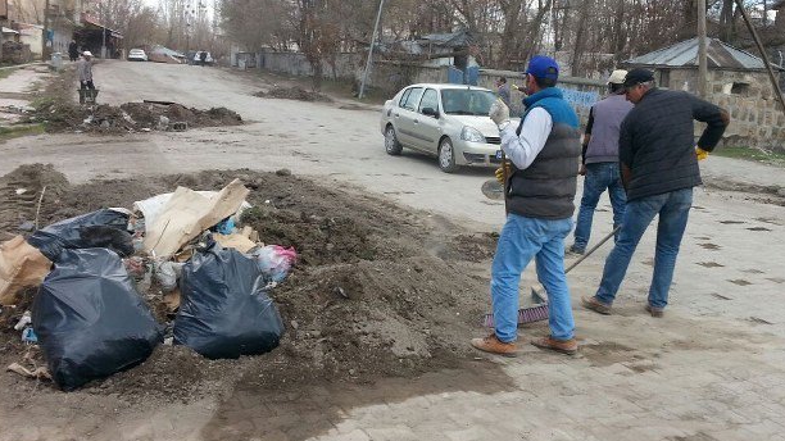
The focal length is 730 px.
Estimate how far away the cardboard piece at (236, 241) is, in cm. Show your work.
Edge pixels: (216, 245), (258, 236)
Physical span: about 30.6 cm
Apparent span = sqrt((258 - 216)^2 + (245 - 236)^2) = 43 px
Depth = focal length * physical span / apparent span = 730 * 30.6 / 43 = 519.5 cm
